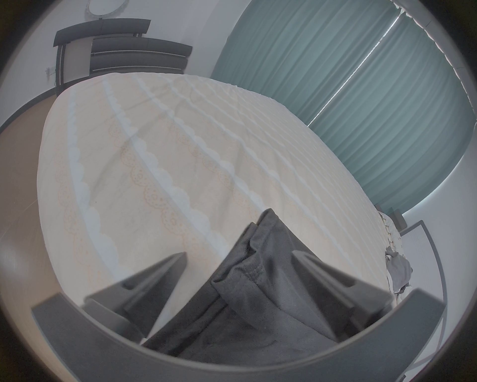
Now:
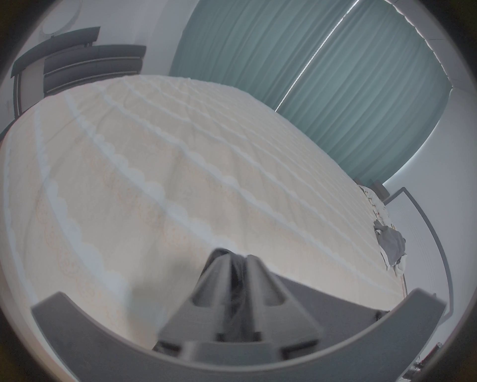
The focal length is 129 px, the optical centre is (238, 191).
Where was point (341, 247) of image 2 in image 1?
[351, 251]
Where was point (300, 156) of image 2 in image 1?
[327, 171]
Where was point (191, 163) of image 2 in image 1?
[249, 155]
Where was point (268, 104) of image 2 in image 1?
[302, 118]
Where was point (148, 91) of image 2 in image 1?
[208, 92]
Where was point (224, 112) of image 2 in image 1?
[267, 121]
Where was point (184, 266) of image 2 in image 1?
[244, 219]
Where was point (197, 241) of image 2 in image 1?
[253, 205]
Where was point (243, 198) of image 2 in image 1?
[282, 188]
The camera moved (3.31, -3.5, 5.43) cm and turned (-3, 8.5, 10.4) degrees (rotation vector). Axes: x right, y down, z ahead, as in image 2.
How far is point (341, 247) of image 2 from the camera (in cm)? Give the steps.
Match in image 1: (351, 251)
Lens distortion: too large to triangulate
Estimated depth ≈ 20.7 cm
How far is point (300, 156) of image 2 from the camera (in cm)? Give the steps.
Match in image 1: (327, 171)
Lens distortion: too large to triangulate
Estimated depth ≈ 41.5 cm
